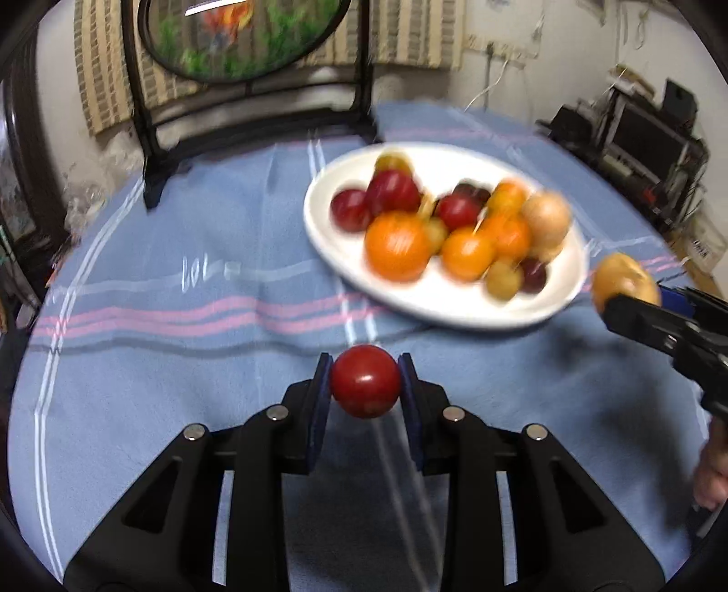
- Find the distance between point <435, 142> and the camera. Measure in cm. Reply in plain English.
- Roughly 38cm.
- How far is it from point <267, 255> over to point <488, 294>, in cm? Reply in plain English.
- Approximately 18cm.
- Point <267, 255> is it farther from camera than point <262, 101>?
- no
